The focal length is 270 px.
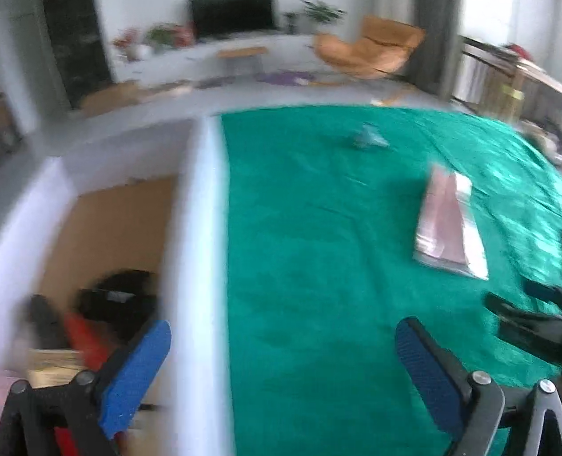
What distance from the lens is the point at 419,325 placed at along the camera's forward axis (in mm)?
95

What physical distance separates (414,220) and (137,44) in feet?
10.406

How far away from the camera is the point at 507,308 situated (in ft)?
0.626

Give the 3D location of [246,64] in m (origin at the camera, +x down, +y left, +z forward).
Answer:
(-1.650, 0.344, 2.389)

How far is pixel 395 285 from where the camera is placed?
28.4 cm

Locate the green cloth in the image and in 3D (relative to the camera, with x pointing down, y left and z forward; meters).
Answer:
[322,269], at (0.047, -0.047, 0.305)

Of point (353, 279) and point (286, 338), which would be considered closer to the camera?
point (286, 338)

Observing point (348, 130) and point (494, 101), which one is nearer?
point (348, 130)

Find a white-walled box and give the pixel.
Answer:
(197,247)

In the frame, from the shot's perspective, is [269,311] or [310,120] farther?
[310,120]

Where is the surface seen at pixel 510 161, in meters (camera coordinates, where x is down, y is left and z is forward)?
(-0.165, -0.541, 0.466)

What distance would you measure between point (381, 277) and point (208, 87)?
2.633m

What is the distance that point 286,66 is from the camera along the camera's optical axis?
243.7 cm

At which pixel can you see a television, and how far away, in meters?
(233, 14), 2.106 meters

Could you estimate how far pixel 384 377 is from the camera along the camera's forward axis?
216 millimetres

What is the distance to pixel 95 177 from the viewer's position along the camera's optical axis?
0.384m

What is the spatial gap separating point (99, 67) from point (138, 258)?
3.214 metres

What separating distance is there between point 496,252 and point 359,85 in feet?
7.769

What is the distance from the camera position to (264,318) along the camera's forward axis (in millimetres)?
268

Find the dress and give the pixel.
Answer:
(448,225)

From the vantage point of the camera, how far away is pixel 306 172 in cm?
43.0

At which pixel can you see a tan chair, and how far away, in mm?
[371,47], 1728 mm
